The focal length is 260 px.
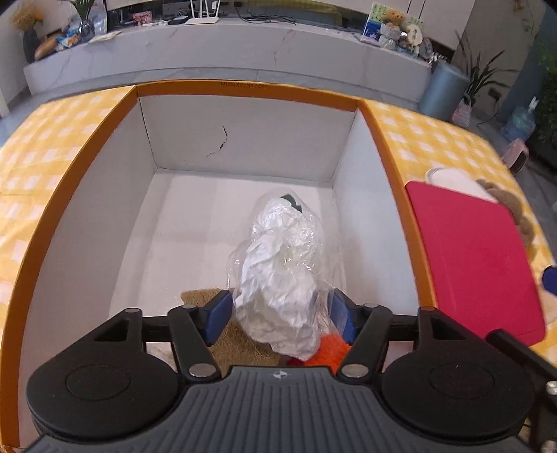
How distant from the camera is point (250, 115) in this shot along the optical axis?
0.721 ft

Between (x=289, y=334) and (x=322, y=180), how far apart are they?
0.198 metres

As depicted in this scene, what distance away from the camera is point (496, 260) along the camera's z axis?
128mm

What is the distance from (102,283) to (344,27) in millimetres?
1883

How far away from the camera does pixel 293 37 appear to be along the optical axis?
1.184m

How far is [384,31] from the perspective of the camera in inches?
46.83

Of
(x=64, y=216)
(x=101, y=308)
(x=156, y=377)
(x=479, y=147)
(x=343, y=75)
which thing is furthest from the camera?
(x=343, y=75)

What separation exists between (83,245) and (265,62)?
5.140ft

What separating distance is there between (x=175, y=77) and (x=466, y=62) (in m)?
2.018

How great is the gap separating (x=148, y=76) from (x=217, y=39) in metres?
0.479

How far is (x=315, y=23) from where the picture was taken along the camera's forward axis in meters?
1.278

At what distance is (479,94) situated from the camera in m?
1.511

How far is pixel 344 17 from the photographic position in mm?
1235

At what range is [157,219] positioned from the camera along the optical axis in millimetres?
243

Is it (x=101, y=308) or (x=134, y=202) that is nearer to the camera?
(x=101, y=308)

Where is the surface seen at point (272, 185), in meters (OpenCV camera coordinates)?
(-0.011, -0.052, 0.283)

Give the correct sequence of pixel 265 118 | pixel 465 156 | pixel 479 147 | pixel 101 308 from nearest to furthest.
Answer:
pixel 101 308 < pixel 265 118 < pixel 465 156 < pixel 479 147

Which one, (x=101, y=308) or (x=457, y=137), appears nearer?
(x=101, y=308)

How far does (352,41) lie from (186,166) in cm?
147.8

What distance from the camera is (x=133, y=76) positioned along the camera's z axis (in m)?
1.251

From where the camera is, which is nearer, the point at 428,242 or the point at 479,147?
the point at 428,242

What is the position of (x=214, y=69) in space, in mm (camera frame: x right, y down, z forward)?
(-410, -994, 1326)

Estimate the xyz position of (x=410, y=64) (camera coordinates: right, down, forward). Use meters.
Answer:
(0.808, -1.058, 1.246)
